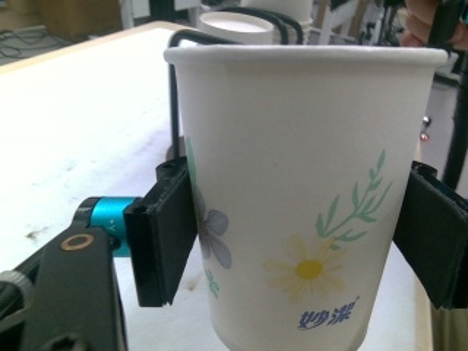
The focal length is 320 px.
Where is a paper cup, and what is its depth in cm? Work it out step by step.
Position in the image: (243, 28)
Endpoints: (199, 17), (272, 35)
Apparent size = √((272 - 199)² + (35 - 17)²) = 75 px
Actual size ≈ 5.2 cm
Depth = focal length × actual size / apparent size = 320 × 5.2 / 75 = 22.2 cm
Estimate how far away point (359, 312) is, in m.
0.089
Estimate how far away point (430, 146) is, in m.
1.754
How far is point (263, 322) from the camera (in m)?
0.084
